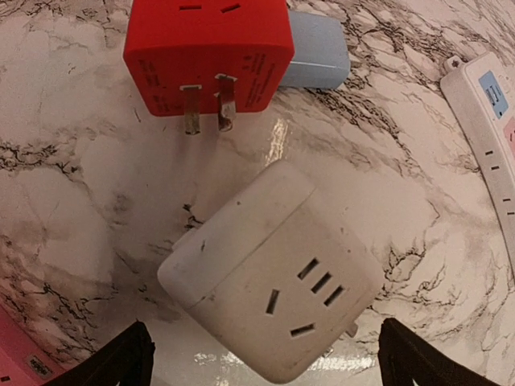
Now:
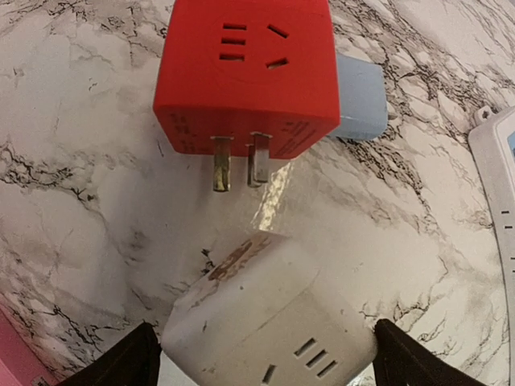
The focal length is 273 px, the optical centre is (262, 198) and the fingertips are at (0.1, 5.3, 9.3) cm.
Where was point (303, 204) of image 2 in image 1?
[280, 152]
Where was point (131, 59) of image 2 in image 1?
[106, 42]
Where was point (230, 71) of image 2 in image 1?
[189, 18]
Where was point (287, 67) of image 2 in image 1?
[239, 9]
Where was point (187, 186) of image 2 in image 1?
[164, 146]
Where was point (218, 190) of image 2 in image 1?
[189, 132]
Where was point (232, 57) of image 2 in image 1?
[191, 8]
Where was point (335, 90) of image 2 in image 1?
[285, 24]
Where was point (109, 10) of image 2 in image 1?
[82, 3]
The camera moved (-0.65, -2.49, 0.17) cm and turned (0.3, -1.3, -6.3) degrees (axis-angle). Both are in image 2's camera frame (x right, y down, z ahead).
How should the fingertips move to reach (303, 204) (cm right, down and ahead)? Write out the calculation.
Same point in image 1: (280, 152)
Lens distortion: small
Without the rotation = (280, 152) rotated by (-0.3, 1.3, 6.3) degrees = (291, 156)
Parallax in y = 156 - 204 = -48 px
Pixels from centre = 156 - 198 = -42 px
Depth = (focal length × move down - pixels from centre × move ahead) / parallax = (273 × (-2.49) - (-42) × 0.17) / (-48) = (-679.77 - (-7.14)) / (-48) = -672.63 / (-48) = 14.0 cm
Right of the camera = (x - centre x) × depth / focal length = (303 - 262) × 14.0 / 273 = 2.1 cm
Down from the camera = (y - centre y) × depth / focal length = (204 - 198) × 14.0 / 273 = 0.3 cm
Offset = (right, down, depth) - fingertips = (2.1, 0.3, 14.0) - (0.1, 5.3, 9.3) = (2.0, -5.0, 4.7) cm
Would closing now pinch that exact spot? no
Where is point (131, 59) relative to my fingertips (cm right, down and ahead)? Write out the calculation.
Same point in image 1: (106, 42)
Lens distortion: too large to triangulate
Depth by eye ≈ 12.8 cm
Right of the camera ≈ -7.4 cm
Down from the camera ≈ -7.8 cm
Offset = (right, down, depth) - fingertips = (-7.4, -7.8, 12.8) - (0.1, 5.3, 9.3) = (-7.5, -13.1, 3.5) cm
Would closing now pinch that exact spot? no
